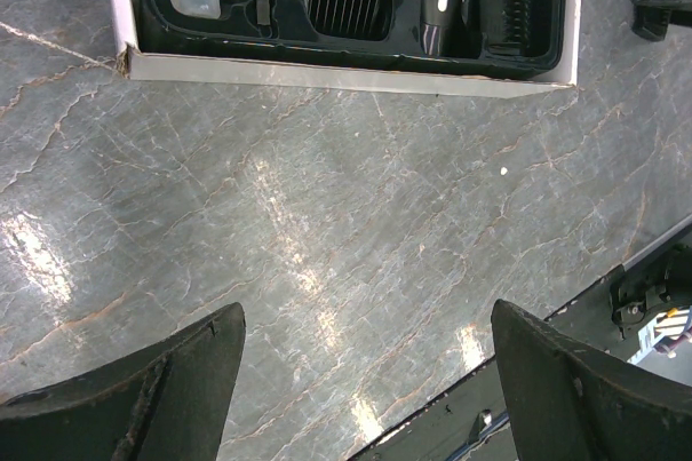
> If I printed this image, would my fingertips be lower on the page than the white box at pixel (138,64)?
Yes.
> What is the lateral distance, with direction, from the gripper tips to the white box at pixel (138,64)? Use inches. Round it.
Best guess: 4 inches to the left.
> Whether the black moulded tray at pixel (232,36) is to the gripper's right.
No
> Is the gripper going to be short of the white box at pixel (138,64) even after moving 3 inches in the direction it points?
Yes
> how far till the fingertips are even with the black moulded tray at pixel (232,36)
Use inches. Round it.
Looks like 5 inches.
